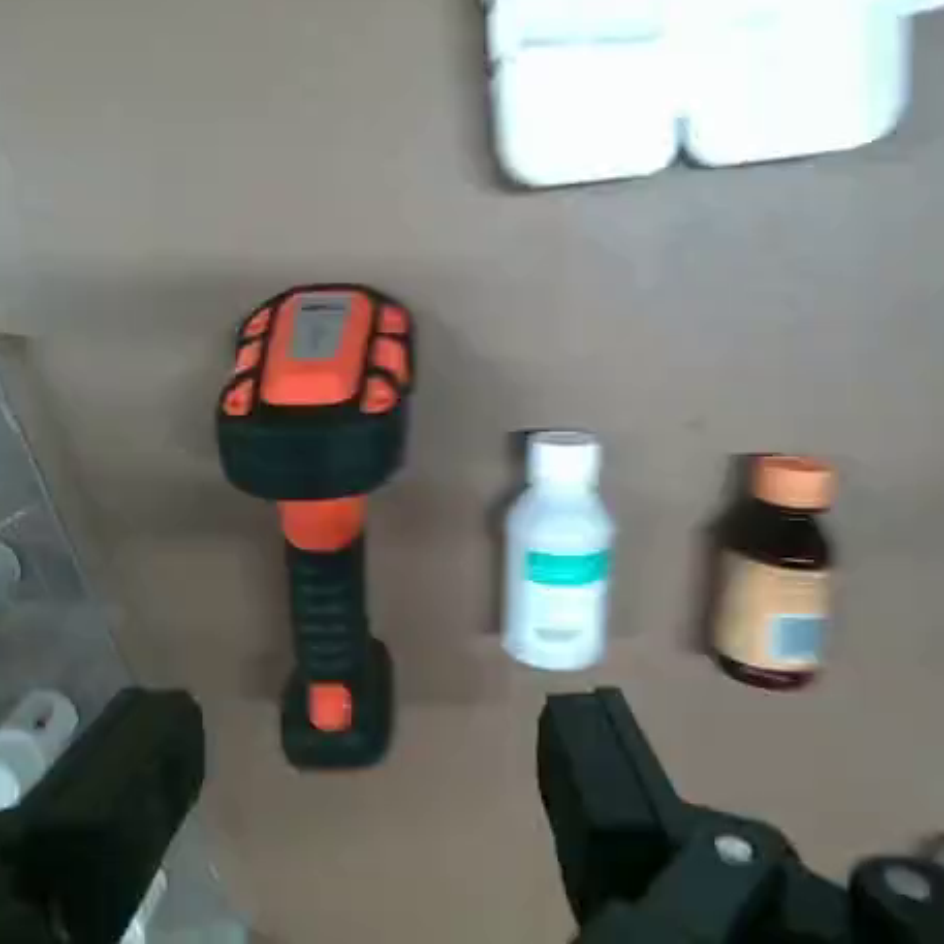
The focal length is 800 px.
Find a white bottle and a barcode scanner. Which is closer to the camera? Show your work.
White bottle: pixel (562, 529), depth ≈ 33.2 cm
Barcode scanner: pixel (315, 397), depth ≈ 27.6 cm
Compare the depths: 27.6 < 33.2
Answer: barcode scanner
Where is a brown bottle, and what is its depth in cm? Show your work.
Location: (769, 635)
Edges: (762, 687), (791, 458)
Apparent span = √((791 − 762)² + (687 − 458)²) = 231 px
Real span ≈ 10.1 cm
Distance = focal length × real span ÷ apparent span = 800 × 10.1 ÷ 231 = 35.0 cm
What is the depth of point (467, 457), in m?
0.365
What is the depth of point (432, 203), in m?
0.335
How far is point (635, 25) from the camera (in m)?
0.298
